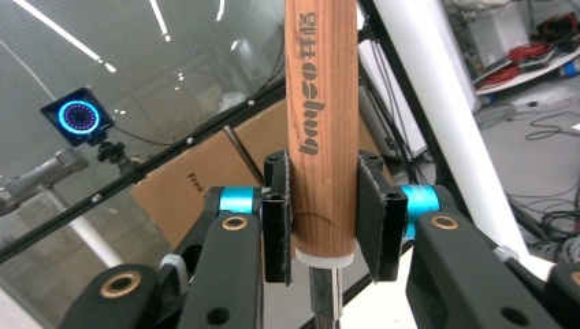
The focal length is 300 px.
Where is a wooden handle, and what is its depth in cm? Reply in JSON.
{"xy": [331, 113], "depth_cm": 9.0}
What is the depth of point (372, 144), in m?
2.013
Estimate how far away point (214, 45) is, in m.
2.432
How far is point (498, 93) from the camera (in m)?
2.417
